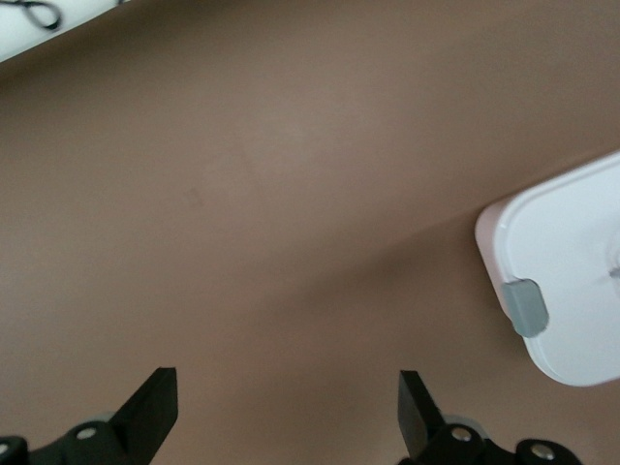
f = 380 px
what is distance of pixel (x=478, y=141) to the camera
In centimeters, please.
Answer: 52.6 cm
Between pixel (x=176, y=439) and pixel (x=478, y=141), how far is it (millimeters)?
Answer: 669 mm
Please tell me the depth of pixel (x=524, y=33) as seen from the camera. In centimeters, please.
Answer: 50.0 cm
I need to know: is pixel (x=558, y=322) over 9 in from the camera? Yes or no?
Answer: yes
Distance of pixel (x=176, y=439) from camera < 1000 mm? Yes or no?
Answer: yes
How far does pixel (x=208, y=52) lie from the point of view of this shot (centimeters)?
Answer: 51.8 cm
